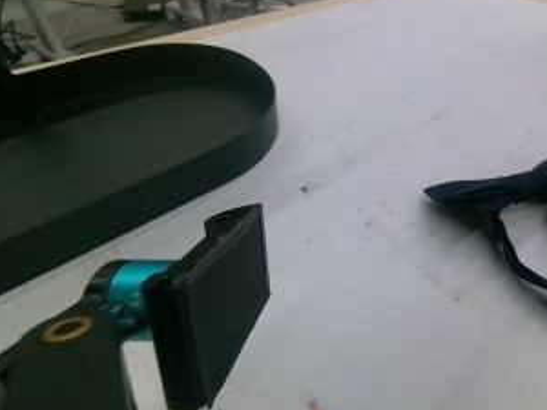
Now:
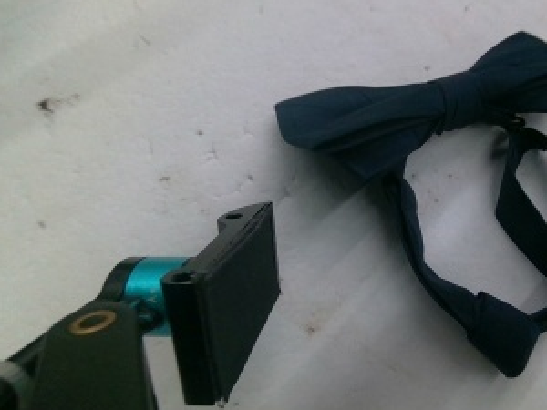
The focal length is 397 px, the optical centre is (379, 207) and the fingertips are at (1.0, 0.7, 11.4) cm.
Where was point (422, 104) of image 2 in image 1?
[507, 182]
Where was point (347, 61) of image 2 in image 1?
[455, 172]
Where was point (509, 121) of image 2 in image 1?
out of view
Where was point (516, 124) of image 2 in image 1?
out of view
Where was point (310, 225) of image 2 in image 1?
[449, 248]
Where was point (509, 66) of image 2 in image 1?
out of view
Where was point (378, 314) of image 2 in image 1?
[494, 294]
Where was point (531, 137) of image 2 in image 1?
out of view
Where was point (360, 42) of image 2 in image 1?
[461, 163]
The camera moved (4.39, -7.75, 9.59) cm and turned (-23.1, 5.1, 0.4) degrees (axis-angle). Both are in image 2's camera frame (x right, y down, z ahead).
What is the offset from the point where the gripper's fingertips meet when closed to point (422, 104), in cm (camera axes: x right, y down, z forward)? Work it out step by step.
In image 1: (507, 182)
Lens distortion: small
Without the rotation = (507, 182) rotated by (23.1, -5.1, -0.4) degrees = (480, 9)
Shift in y = 9 − 104 = -95 px
Pixels from centre = 9 − 207 = -198 px
Depth = (focal length × move down − pixels from centre × move ahead) / shift = (397 × (-7.75) − (-198) × 9.59) / (-95) = (-3076.75 − (-1898.82)) / (-95) = -1177.93 / (-95) = 12.4 cm
Right of the camera = (x − centre x) × depth / focal length = (422 − 379) × 12.4 / 397 = 1.3 cm
Down from the camera = (y − centre y) × depth / focal length = (104 − 207) × 12.4 / 397 = -3.2 cm
From the fingertips = (right, down, depth) − fingertips = (1.3, -3.2, 12.4) − (1.0, 0.7, 11.4) = (0.3, -3.9, 1.0) cm
Would closing now pinch that exact spot? no
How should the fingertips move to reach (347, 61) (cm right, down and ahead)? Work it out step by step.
In image 1: (455, 172)
Lens distortion: small
Without the rotation = (455, 172) rotated by (23.1, -5.1, -0.4) degrees = (425, -4)
Shift in x = 425 − 347 = 78 px
Pixels from centre = 425 − 379 = 46 px
Depth = (focal length × move right − pixels from centre × move ahead) / shift = (397 × 4.39 − 46 × 9.59) / 78 = (1742.83 − 441.14) / 78 = 1301.69 / 78 = 16.7 cm
Right of the camera = (x − centre x) × depth / focal length = (347 − 379) × 16.7 / 397 = -1.3 cm
Down from the camera = (y − centre y) × depth / focal length = (61 − 207) × 16.7 / 397 = -6.1 cm
From the fingertips = (right, down, depth) − fingertips = (-1.3, -6.1, 16.7) − (1.0, 0.7, 11.4) = (-2.3, -6.8, 5.3) cm
Would closing now pinch that exact spot? no
